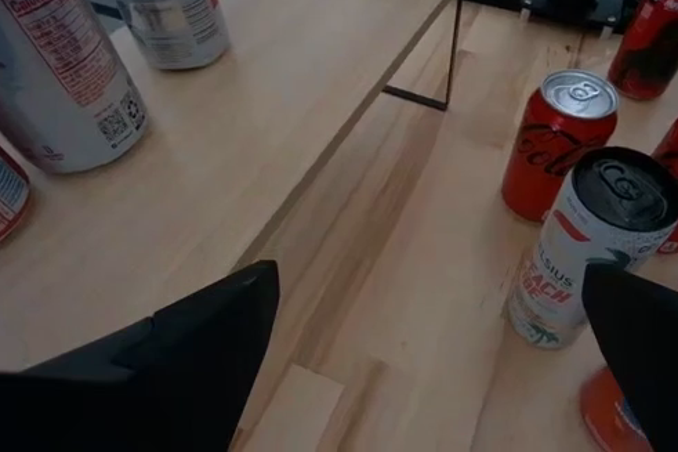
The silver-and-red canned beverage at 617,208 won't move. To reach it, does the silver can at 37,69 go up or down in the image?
down

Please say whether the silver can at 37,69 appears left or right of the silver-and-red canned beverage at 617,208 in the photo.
left

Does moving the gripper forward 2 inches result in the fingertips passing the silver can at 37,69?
Nope.

